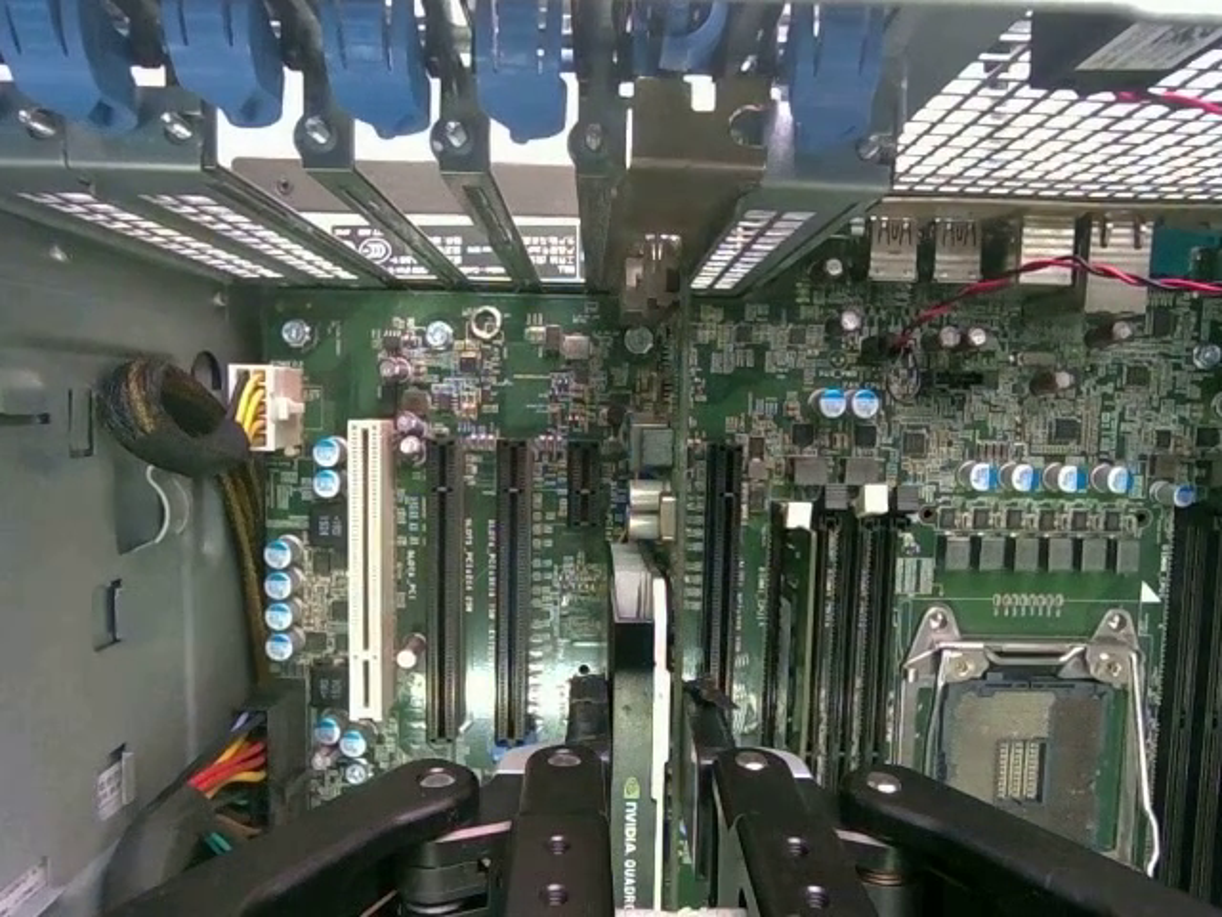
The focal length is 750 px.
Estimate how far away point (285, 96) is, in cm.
10.7
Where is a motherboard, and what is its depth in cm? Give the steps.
Position in the image: (909, 545)
Endpoints: (268, 513), (1174, 582)
Size in pixels = √((1174 − 268)² + (582 − 513)²) = 909 px
Physical size ≈ 27.5 cm
Distance from the camera = focal length × physical size ÷ size in pixels = 750 × 27.5 ÷ 909 = 22.7 cm
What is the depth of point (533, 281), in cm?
21.2
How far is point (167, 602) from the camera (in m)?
0.187
